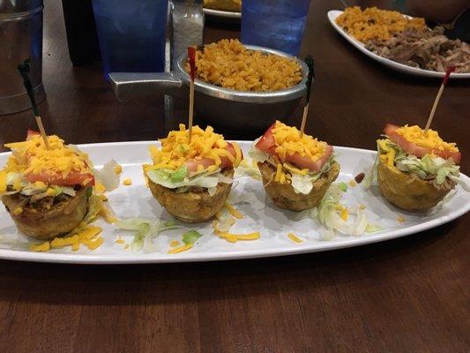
The appetizer cup with cheese at (192, 173) width?
about 6.4 cm
The fried plantain cup at (192, 200) and the stainless steel bowl at (217, 96): which one is nearer to the camera?
the fried plantain cup
